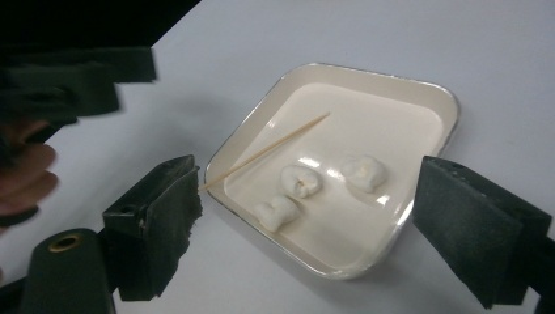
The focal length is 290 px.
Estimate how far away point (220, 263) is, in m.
0.201
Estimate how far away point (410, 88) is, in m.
0.208
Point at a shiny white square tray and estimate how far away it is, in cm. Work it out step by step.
Pixel: (390, 121)
Opposite edges: (271, 241), (396, 77)
Span in the image = √((396 - 271)² + (241 - 77)²) = 206 px
Actual span ≈ 15.1 cm
Distance from the camera = focal length · actual span / span in the image = 290 · 15.1 / 206 = 21.3 cm
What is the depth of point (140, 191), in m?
0.072
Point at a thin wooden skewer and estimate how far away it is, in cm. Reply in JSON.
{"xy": [310, 123], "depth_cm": 24.2}
